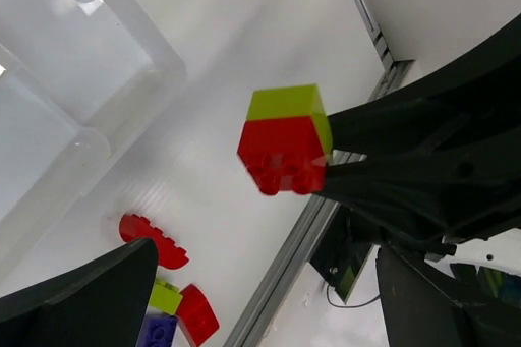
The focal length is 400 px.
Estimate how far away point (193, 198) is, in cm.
39.6
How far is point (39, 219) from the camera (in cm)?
29.8
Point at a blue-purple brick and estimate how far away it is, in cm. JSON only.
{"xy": [159, 328], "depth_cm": 37.2}
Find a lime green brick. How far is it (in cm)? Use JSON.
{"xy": [299, 101], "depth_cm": 18.0}
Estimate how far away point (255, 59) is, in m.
0.430
